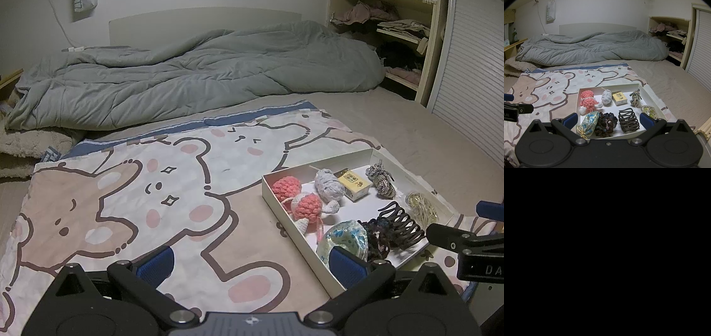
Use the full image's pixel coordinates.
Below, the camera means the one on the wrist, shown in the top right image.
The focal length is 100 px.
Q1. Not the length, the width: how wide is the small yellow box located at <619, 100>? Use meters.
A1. 0.059

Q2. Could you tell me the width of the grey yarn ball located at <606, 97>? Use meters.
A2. 0.047

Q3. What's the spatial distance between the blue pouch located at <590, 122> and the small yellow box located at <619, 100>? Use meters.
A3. 0.193

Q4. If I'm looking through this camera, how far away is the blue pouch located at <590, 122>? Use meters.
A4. 0.270

